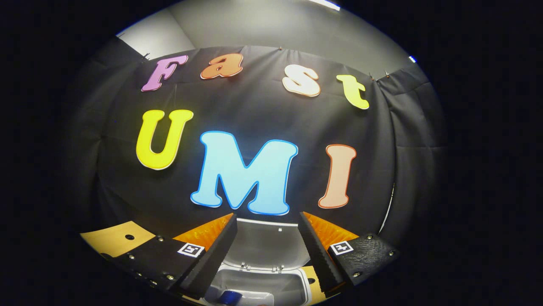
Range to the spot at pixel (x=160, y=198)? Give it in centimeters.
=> 40.0
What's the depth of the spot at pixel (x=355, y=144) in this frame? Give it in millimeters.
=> 503
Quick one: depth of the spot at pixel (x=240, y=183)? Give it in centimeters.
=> 43.0
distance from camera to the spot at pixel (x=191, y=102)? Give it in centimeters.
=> 46.5
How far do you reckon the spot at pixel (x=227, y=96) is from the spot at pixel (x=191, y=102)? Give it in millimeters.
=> 165
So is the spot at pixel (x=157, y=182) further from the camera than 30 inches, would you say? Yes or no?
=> no
